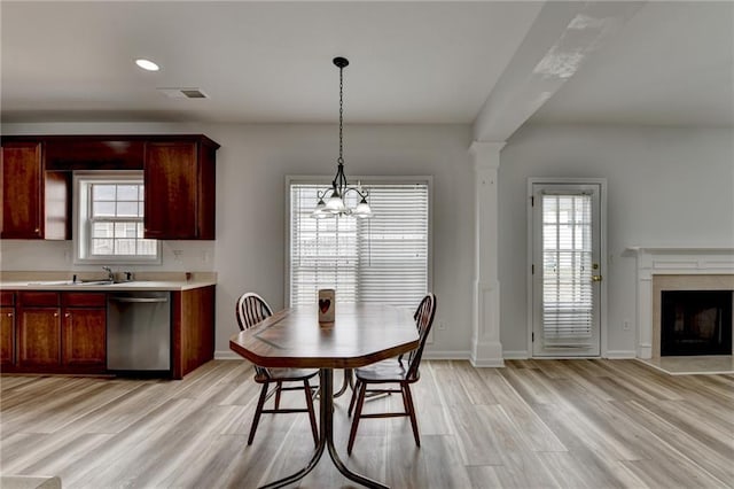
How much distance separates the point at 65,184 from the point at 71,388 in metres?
2.36

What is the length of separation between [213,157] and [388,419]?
3.47 meters

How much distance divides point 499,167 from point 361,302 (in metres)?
2.26

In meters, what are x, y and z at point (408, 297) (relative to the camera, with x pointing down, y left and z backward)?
(0.62, -0.49, -4.52)

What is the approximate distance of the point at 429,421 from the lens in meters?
2.87

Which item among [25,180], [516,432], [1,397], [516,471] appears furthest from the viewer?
[25,180]

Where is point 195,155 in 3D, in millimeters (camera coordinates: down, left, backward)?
(-954, 1841, -4145)

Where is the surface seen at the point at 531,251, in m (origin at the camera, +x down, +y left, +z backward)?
(0.09, -1.93, -4.53)

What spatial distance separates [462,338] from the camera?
14.9 ft

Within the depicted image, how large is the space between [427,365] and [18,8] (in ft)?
14.5

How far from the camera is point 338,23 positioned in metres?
2.58

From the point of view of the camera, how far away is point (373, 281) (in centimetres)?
452

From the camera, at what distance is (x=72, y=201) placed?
14.9 ft

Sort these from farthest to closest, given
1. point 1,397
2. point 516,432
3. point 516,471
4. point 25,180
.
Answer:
point 25,180 > point 1,397 > point 516,432 > point 516,471

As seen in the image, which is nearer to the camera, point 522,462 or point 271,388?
point 522,462

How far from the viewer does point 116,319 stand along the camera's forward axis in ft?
12.6

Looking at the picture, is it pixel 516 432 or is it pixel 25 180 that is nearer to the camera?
pixel 516 432

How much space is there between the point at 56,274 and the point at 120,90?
2.40 metres

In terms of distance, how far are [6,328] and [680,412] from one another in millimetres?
6175

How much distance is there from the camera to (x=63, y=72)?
3359mm

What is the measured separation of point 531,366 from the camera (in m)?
4.23

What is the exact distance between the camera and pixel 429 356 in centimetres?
450

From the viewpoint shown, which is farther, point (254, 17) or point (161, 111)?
point (161, 111)
